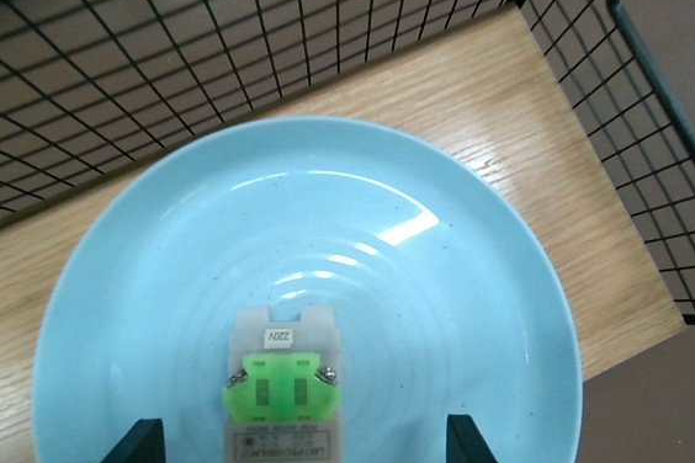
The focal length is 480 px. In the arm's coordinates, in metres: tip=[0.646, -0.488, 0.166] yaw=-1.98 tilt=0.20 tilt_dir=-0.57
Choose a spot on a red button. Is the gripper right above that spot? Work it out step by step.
Red button: pixel (282, 395)
Where the gripper would land: (309, 425)
Gap right in the picture ≈ -0.007 m
Gap up in the picture ≈ 0.013 m
Picture right, in the arm's axes = (cos(yaw), sin(yaw)) = (cos(-1.98), sin(-1.98)) = (-0.398, -0.917)
Picture up, in the arm's axes = (-sin(yaw), cos(yaw)) = (0.917, -0.398)
Move = gap right × picture right + gap up × picture up = -0.007 × (-0.398, -0.917) + 0.013 × (0.917, -0.398) = (0.015, 0.001) m
Target = tip + move = (0.646, -0.488) + (0.015, 0.001) = (0.661, -0.487) m
Length of the move = √(0.015² + 0.001²) = 0.015 m
Lined up (within 0.02 m)? 0.015 < 0.02, so yes
